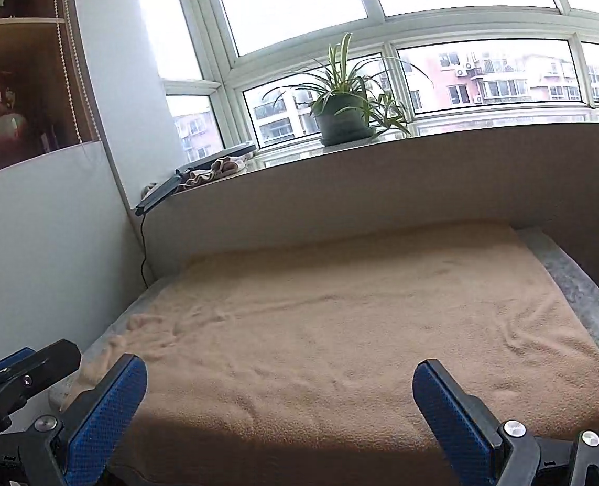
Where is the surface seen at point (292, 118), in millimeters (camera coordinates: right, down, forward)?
(-27, -559, 1376)

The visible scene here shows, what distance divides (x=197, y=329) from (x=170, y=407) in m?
0.159

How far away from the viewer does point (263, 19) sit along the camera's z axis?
3.807 feet

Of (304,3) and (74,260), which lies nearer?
(74,260)

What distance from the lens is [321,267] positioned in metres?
0.534

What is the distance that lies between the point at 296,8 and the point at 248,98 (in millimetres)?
477

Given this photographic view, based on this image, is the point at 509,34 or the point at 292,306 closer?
the point at 292,306

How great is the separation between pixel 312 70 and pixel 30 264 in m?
1.218

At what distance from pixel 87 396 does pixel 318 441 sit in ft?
0.690

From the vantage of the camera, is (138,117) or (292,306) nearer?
(292,306)

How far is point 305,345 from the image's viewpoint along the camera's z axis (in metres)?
0.350

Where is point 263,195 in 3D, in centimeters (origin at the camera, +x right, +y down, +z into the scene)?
(-7.0, -9.5, 63.6)

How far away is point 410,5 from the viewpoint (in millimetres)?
1024

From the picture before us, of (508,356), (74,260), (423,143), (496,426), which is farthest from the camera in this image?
(74,260)

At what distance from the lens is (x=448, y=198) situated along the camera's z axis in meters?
0.542

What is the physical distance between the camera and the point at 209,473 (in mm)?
269

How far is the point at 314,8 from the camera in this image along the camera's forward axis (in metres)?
1.102

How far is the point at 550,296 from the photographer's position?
0.970 ft

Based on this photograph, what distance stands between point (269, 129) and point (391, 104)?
91.7 cm

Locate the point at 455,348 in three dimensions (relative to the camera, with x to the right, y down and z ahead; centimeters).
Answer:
(15.6, 10.1, 28.0)

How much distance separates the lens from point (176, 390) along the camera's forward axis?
32.1 cm

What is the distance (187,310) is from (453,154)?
1.767 ft

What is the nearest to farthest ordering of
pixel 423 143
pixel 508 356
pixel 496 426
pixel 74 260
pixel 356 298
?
pixel 496 426, pixel 508 356, pixel 356 298, pixel 423 143, pixel 74 260
